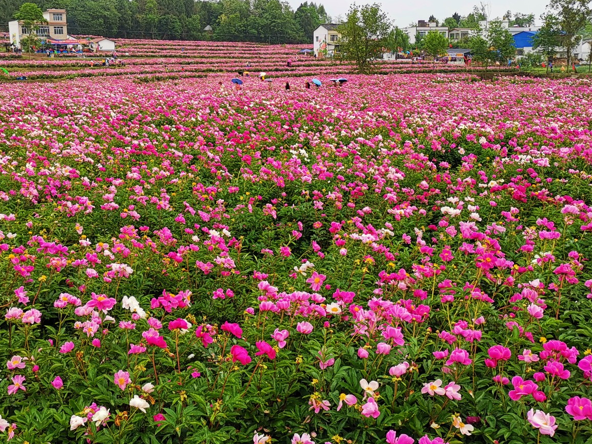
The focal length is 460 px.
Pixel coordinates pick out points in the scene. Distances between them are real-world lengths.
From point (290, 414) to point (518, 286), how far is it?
2.07 metres

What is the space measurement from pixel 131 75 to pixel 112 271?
27.2 m

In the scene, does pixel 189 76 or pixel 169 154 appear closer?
pixel 169 154

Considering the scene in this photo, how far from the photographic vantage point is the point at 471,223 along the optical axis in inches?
155

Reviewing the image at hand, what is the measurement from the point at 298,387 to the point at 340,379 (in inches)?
9.7

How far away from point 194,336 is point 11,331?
1.11m

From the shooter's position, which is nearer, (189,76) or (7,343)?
(7,343)

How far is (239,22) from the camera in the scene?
76.9 m

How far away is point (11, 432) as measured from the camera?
202 cm

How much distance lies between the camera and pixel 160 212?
16.7 ft

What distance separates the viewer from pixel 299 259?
479 centimetres

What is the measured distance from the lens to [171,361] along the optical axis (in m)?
2.64

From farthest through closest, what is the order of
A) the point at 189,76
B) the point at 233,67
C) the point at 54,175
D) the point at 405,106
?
the point at 233,67 → the point at 189,76 → the point at 405,106 → the point at 54,175

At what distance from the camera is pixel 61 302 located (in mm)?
2785

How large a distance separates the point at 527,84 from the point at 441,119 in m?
14.3

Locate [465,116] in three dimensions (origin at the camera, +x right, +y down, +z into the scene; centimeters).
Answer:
(429, -267, 1186)

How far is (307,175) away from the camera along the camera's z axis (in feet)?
20.4

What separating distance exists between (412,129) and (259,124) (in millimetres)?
3429

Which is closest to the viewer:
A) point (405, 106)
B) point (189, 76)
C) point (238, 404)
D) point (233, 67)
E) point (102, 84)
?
point (238, 404)

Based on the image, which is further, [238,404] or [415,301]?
[415,301]

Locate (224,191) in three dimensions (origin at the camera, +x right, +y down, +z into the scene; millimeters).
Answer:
(-952, -398, 6012)

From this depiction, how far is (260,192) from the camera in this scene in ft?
20.0

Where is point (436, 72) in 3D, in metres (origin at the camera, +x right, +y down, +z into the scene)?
(10.91, -11.68, 36.50)
